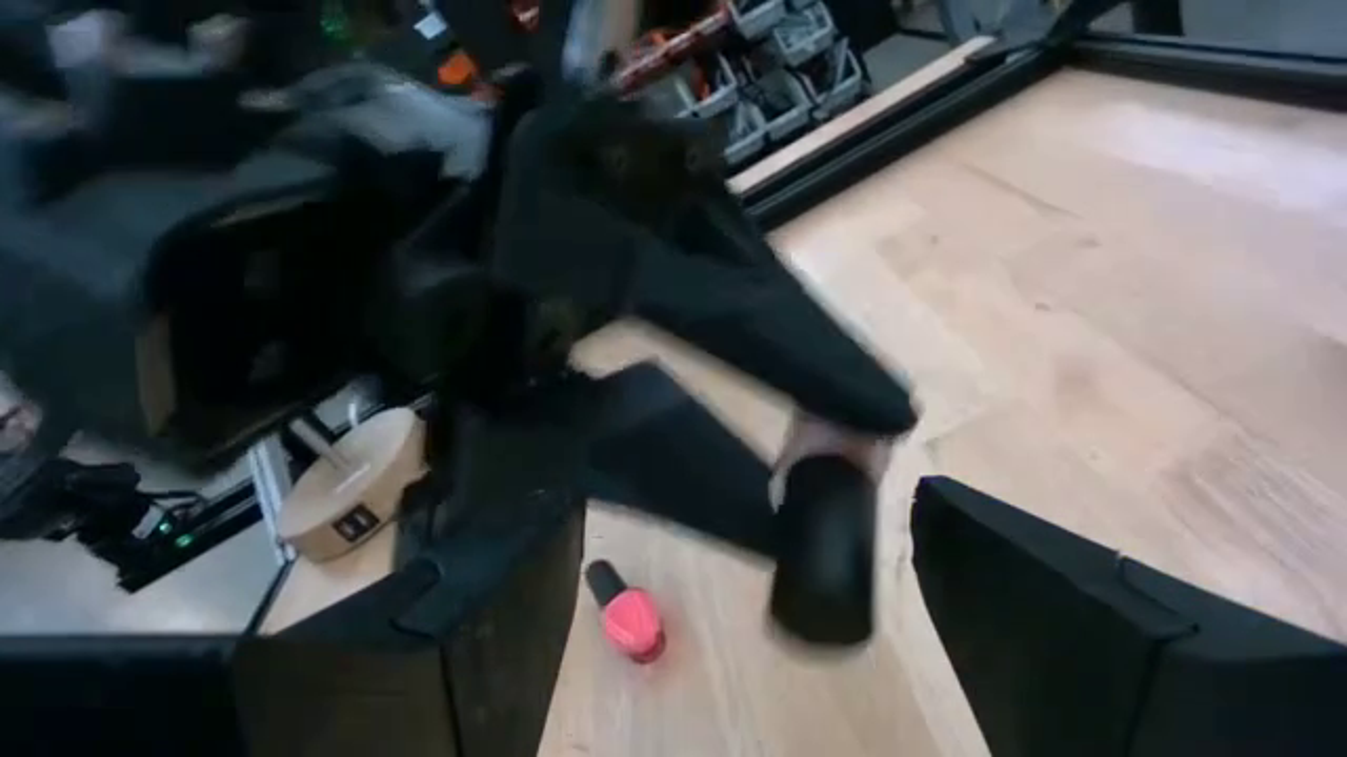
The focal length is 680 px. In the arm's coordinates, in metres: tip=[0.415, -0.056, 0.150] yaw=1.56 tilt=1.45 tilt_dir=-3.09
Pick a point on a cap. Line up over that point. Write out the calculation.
Cap: pixel (826, 551)
Going straight down, the gripper lands at: (757, 522)
Gap right in the image ~ 0.009 m
Gap up in the image ~ -0.013 m
Image right, in the arm's axes = (cos(yaw), sin(yaw)) = (cos(1.56), sin(1.56)) = (0.011, 1.000)
Image up, in the arm's axes = (-sin(yaw), cos(yaw)) = (-1.000, 0.011)
Move = gap right * image right + gap up * image up = 0.009 * (0.011, 1.000) + (-0.013) * (-1.000, 0.011) = (0.013, 0.009) m
New position = tip + move = (0.415, -0.056) + (0.013, 0.009) = (0.428, -0.047) m
Length of the move = sqrt(0.013**2 + 0.009**2) = 0.016 m
Lined up before moving (within 0.02 m)? 0.016 < 0.02, so yes
